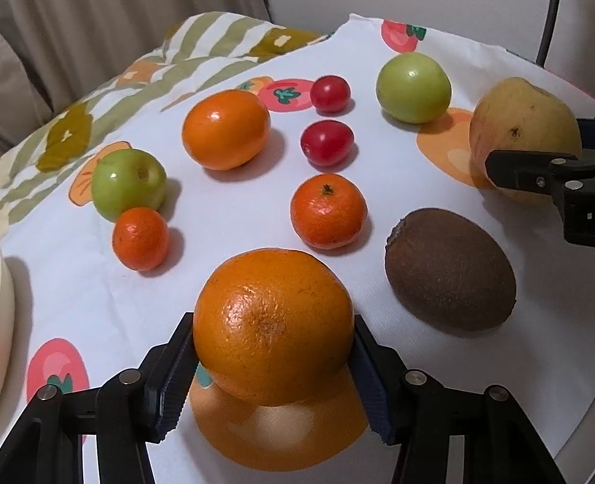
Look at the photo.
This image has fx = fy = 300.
Compare the brown kiwi at [451, 269] with the small green apple at [128, 184]: which one is closer to the camera? the brown kiwi
How far away from the viewer does the larger green apple at [413, 87] sit? 16.5 centimeters
Estimate how far the brown kiwi at [451, 269] lies from the larger green apple at [413, 87] in the physical scene. 12.8 centimeters
How far does the spot at pixel [510, 287] lie from the point of view of this shot? 10.0 centimeters
How far from the small green apple at [128, 184] is the spot at pixel [261, 253]? 11.2 centimeters
Need the farther of the spot at pixel [342, 234] and the spot at pixel [234, 27] from the camera. the spot at pixel [234, 27]
